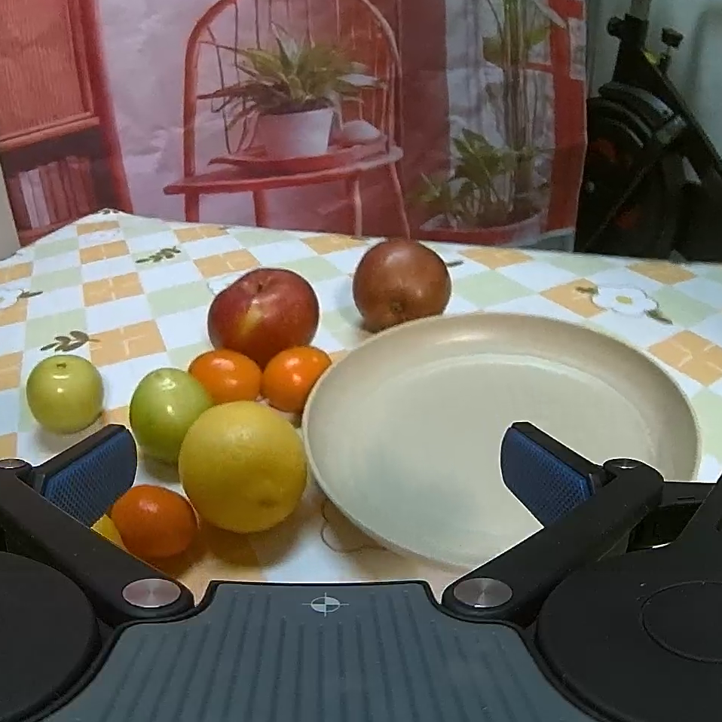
Question: Camera-wise, the exercise bike at (x=694, y=144) or the plate at (x=668, y=411), which is closer?
Answer: Should be the plate.

Question: What's the distance to the red apple at (x=262, y=316) from the camera position? Report lengths in inches.
Answer: The depth is 12.6 in.

Question: Which one is farther, camera-wise: the yellow citrus at (x=243, y=467) or the darker reddish-brown fruit at (x=400, y=286)?
Answer: The darker reddish-brown fruit is farther.

Question: What's the actual width across the red apple at (x=262, y=316)? Report lengths in inches.
Answer: It measures about 2.7 in.

